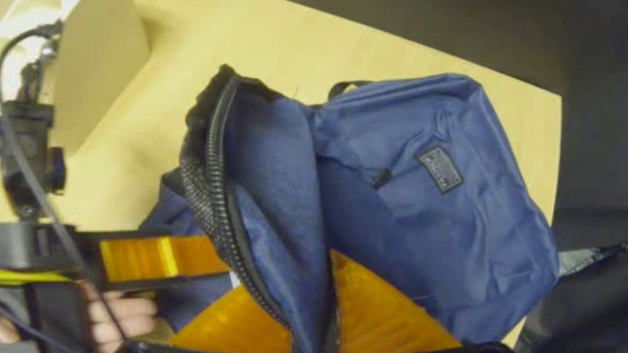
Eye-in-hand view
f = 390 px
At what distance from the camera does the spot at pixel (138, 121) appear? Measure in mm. 423
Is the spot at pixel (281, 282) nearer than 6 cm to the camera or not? No.
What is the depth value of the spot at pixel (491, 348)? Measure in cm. 7.8
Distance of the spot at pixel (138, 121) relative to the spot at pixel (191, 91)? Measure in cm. 7.6
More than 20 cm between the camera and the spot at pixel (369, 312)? No.
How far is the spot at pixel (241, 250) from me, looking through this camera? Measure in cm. 11.3
